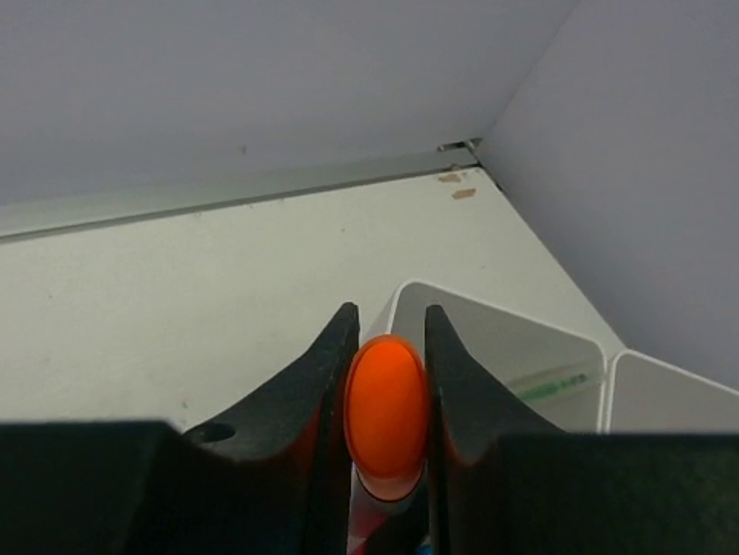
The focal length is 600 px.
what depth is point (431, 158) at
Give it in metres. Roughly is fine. 0.55
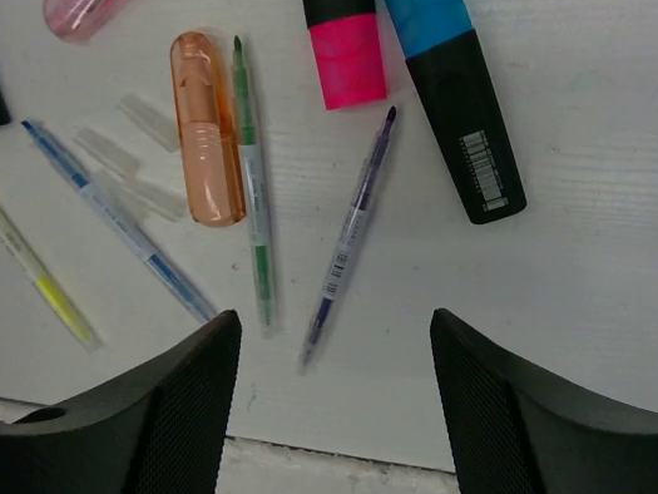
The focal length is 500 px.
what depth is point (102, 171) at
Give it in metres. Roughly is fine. 0.25
